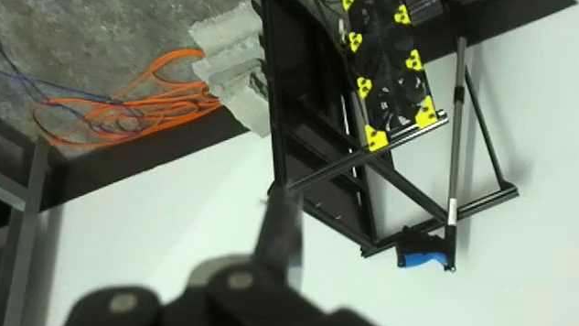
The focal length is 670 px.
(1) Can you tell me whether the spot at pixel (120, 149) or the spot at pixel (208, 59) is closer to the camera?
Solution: It looks like the spot at pixel (208, 59) is nearer.
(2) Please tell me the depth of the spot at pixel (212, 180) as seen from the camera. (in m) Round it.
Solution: I'd estimate 1.9 m.
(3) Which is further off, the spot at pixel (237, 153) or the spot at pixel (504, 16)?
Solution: The spot at pixel (237, 153), it's more distant.
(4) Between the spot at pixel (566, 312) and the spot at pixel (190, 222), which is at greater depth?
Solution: the spot at pixel (190, 222)
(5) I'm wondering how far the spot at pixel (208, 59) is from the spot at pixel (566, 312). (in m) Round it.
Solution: The distance is about 1.1 m.
